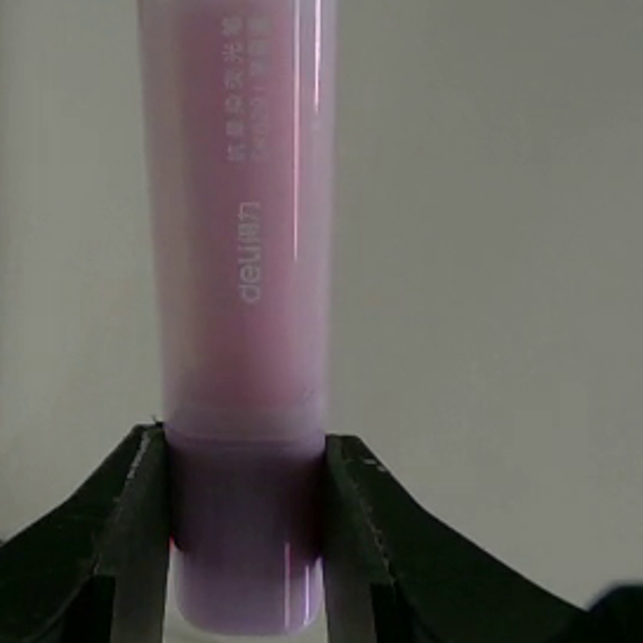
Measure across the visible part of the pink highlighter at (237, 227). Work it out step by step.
Real span ≈ 2.3 cm
Endpoints: (154, 227), (330, 227)
Span in pixels = 330 - 154 = 176 px
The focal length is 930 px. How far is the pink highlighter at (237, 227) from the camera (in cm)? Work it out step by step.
Distance from the camera = focal length · real span / span in pixels = 930 · 2.3 / 176 = 12.2 cm
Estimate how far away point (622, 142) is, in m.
0.363
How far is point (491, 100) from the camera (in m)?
0.372
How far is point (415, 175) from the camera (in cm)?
41.1
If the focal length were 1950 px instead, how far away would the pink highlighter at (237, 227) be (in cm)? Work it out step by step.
Distance from the camera = focal length · real span / span in pixels = 1950 · 2.3 / 176 = 25.5 cm
